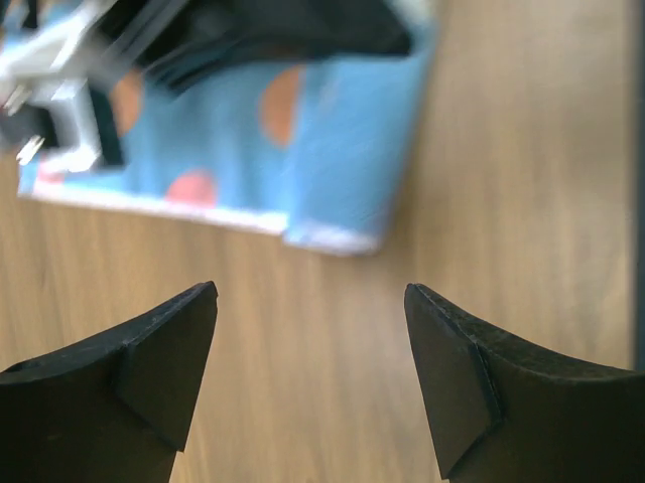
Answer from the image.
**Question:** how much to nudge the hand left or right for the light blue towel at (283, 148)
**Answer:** Left by 1.8 cm.

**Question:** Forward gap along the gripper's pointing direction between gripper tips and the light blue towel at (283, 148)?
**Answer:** 10.6 cm.

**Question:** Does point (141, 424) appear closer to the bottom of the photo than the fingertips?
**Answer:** Yes.

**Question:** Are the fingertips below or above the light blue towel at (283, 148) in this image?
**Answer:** Below.

